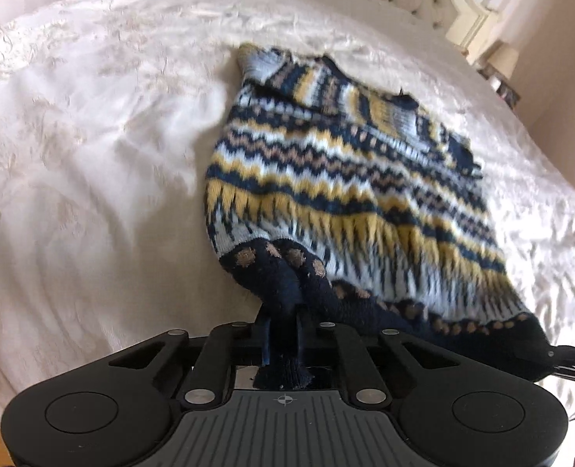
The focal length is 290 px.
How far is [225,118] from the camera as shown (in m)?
0.289

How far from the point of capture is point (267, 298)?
0.133m

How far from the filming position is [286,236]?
211 millimetres

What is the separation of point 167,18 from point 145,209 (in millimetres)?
461

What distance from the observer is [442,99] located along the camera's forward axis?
63.0 centimetres

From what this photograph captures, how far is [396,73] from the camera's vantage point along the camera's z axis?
571 millimetres

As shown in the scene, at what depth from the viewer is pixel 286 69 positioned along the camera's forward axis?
37.4cm

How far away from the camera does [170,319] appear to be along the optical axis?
0.167 meters

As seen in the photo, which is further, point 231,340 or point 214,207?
point 214,207

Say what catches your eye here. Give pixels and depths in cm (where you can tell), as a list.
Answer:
- cream bedspread (93, 179): 19.2 cm
- knitted sweater (346, 187): 28.0 cm
- lamp (502, 59)

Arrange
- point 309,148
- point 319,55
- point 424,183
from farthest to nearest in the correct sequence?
point 319,55, point 424,183, point 309,148

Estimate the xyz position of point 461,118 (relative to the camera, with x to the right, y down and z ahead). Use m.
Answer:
(0.439, -0.295, 0.596)

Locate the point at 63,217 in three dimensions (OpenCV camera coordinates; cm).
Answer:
(-16.3, -1.3, 16.4)

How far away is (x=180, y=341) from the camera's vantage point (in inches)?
3.41

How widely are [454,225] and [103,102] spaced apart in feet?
1.394

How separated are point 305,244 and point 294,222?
0.020 meters

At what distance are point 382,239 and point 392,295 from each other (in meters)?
0.053

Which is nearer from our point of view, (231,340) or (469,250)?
(231,340)
